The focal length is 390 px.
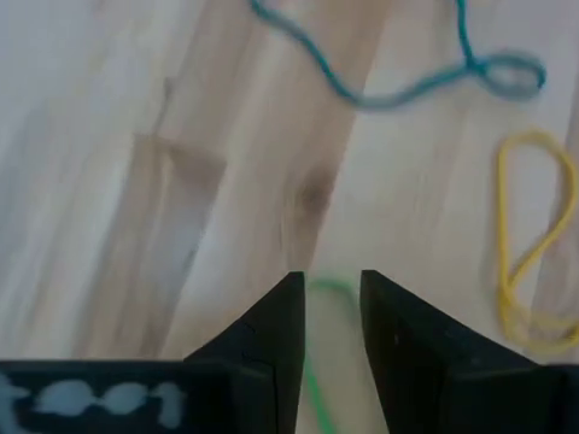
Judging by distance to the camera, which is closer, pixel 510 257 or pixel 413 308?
pixel 413 308

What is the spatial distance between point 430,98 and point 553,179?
0.199 feet

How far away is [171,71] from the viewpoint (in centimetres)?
16.6

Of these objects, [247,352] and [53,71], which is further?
[53,71]

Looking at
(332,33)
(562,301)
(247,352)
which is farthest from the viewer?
(332,33)

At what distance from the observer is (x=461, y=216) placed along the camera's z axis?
0.507ft

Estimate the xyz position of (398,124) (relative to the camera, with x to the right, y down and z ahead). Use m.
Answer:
(0.046, -0.038, 0.162)

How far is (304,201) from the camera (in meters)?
0.16

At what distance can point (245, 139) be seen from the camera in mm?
161

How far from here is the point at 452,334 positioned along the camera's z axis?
69 millimetres

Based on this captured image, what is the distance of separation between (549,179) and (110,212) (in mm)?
178

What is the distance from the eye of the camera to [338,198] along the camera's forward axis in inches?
6.14

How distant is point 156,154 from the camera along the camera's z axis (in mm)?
160

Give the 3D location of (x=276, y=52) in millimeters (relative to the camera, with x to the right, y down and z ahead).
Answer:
(-5, -71, 168)

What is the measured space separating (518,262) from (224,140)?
0.13 meters

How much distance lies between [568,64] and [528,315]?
0.11 m

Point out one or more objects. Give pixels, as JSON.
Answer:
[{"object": "small green band", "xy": [317, 397]}]

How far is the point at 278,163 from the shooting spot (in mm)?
159
